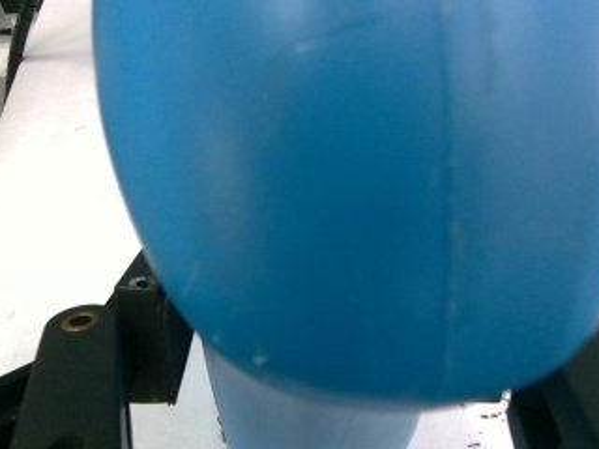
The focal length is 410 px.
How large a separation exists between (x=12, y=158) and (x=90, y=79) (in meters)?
0.10

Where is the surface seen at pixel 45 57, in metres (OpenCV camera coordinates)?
(-0.224, -0.148, 0.338)

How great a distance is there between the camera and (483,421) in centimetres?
16.6

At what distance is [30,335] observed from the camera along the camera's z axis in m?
0.17

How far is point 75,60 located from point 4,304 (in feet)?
0.79

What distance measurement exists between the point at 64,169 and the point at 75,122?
2.00 inches

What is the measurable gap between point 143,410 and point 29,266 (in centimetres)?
10.2

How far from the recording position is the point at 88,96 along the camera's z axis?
0.30 m

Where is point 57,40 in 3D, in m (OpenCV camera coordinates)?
(-0.226, -0.173, 0.358)

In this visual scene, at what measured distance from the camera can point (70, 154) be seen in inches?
10.11

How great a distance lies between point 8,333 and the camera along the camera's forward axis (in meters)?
0.17

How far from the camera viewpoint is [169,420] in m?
0.16

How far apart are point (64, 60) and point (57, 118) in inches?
3.47

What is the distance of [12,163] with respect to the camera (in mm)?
248

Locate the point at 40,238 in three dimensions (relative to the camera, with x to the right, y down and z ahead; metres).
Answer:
(-0.143, 0.008, 0.211)

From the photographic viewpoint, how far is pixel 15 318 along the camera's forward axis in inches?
7.08

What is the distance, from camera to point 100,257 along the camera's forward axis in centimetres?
20.5
